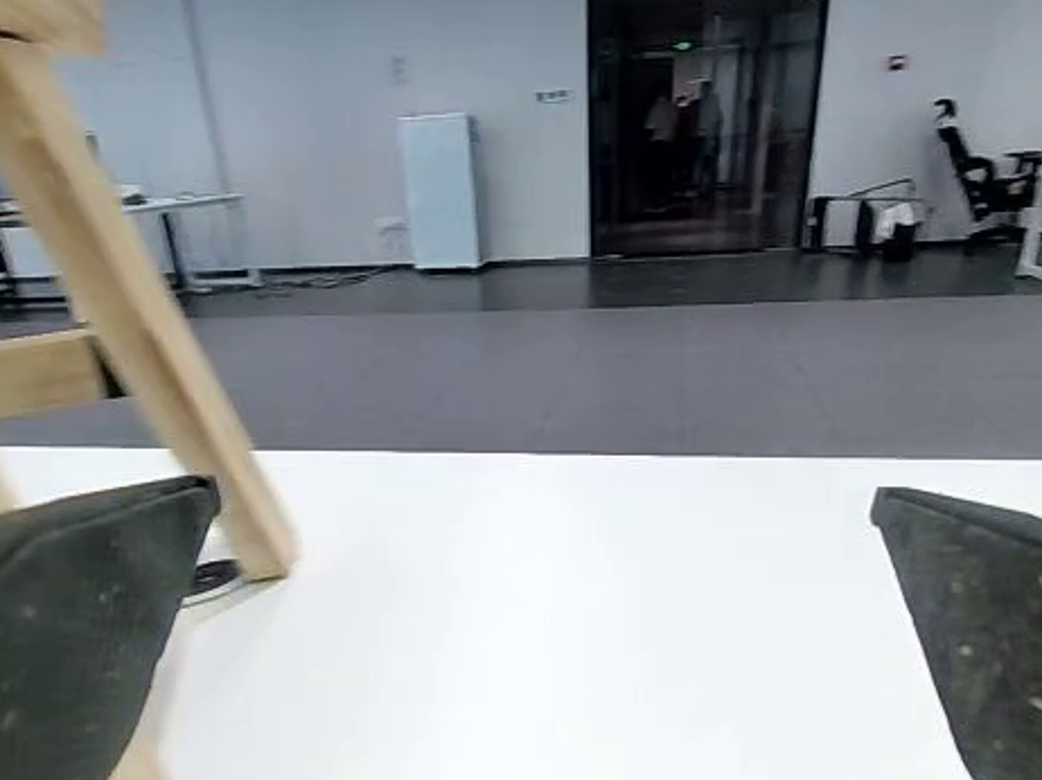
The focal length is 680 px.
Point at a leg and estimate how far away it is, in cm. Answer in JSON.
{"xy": [5, 86], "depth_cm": 19.5}
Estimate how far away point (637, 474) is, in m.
0.374
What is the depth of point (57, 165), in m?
0.210
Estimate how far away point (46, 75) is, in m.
0.213
